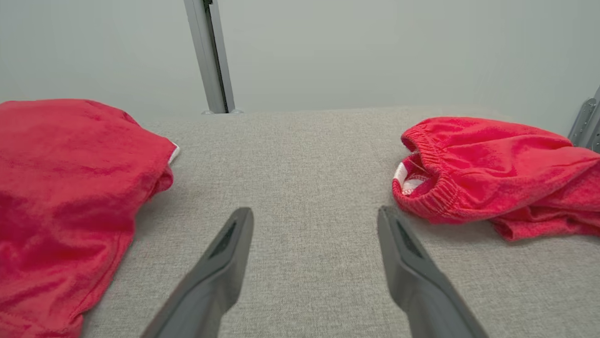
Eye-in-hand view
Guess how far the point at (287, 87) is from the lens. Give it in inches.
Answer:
29.2 inches
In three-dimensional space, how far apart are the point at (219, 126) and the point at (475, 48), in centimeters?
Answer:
64.2 centimeters
